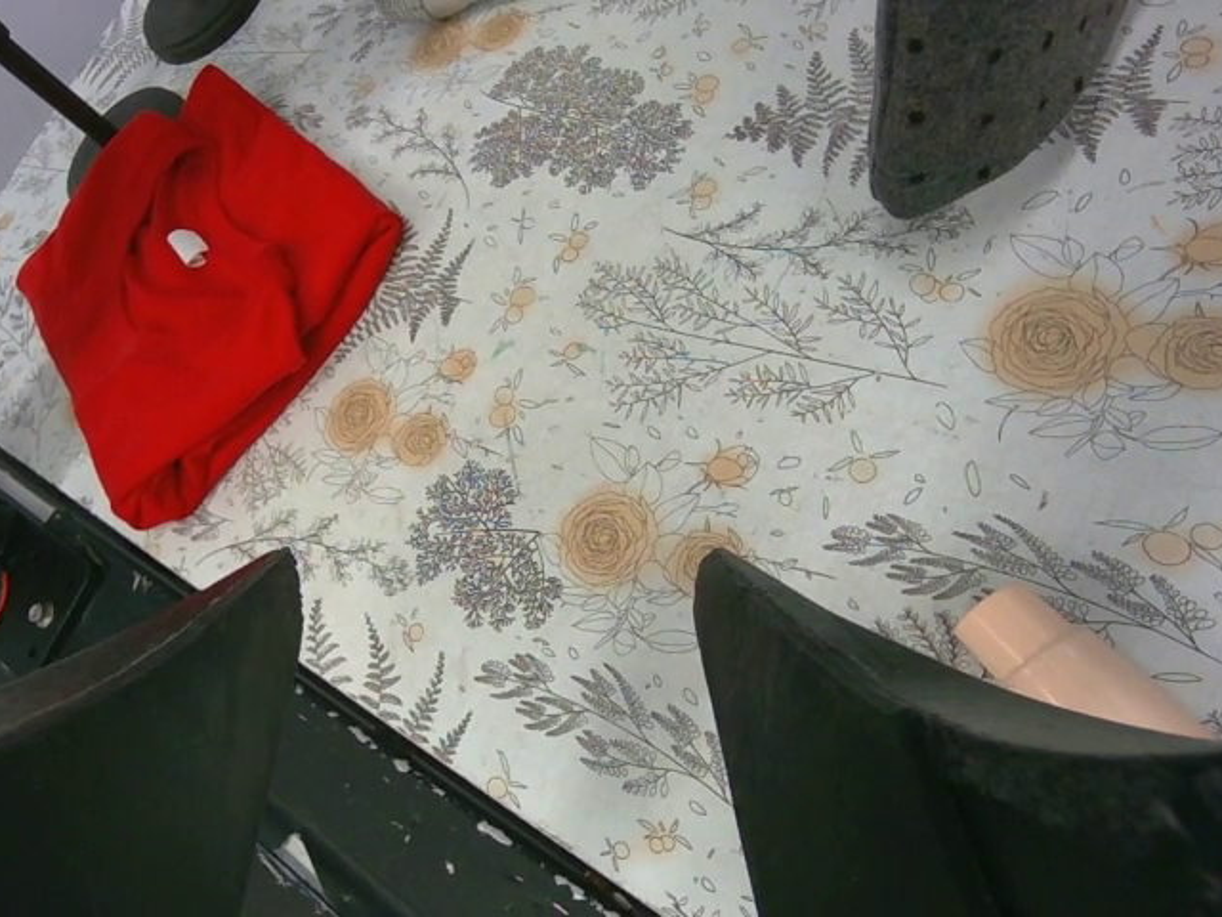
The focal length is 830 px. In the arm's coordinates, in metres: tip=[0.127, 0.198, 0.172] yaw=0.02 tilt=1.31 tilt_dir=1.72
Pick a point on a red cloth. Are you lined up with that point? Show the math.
Red cloth: at (186, 344)
Going straight down, the gripper lands at: (713, 689)
Gap right in the picture ≈ -0.250 m
Gap up in the picture ≈ 0.190 m
Picture right, in the arm's axes = (cos(yaw), sin(yaw)) = (cos(0.02), sin(0.02)) = (1.000, 0.020)
Picture up, in the arm's axes = (-sin(yaw), cos(yaw)) = (-0.020, 1.000)
Move = gap right × picture right + gap up × picture up = -0.250 × (1.000, 0.020) + 0.190 × (-0.020, 1.000) = (-0.254, 0.185) m
Goal = tip + move = (0.127, 0.198) + (-0.254, 0.185) = (-0.127, 0.383) m
Distance to move = √((-0.254)² + 0.185²) = 0.314 m
Lined up (within 0.02 m)? 0.314 ≥ 0.02, so no
